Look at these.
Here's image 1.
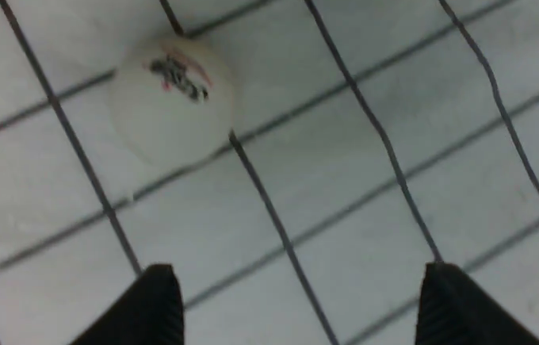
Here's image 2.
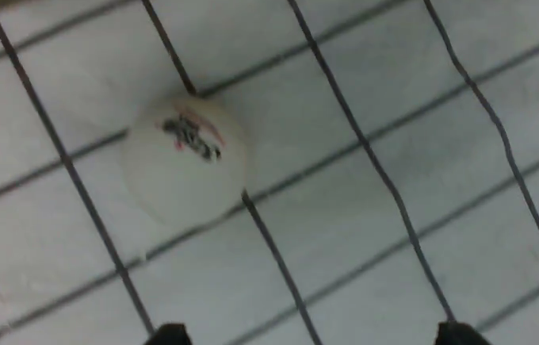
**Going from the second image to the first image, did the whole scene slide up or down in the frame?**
up

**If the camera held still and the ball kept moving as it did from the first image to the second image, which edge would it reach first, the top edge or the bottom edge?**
the bottom edge

